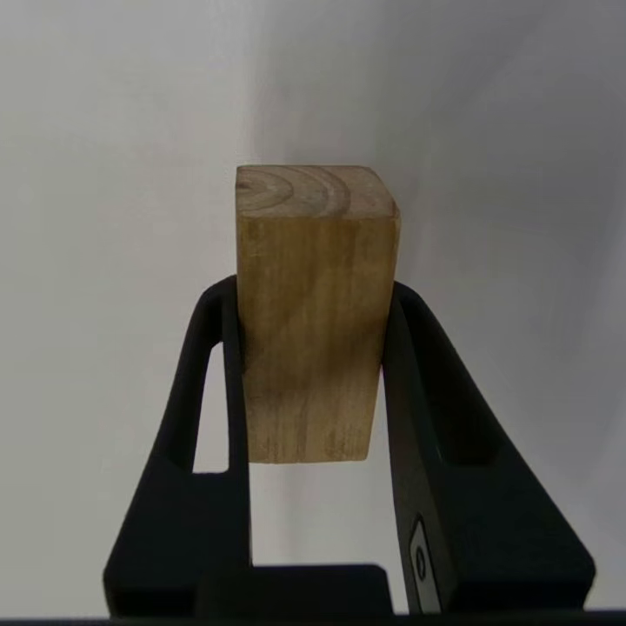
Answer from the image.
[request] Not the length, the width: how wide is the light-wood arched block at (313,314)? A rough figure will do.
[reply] approx. 3 cm
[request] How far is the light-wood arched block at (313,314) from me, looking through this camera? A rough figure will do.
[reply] approx. 11 cm
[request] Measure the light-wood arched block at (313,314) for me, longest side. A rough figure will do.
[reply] approx. 6 cm
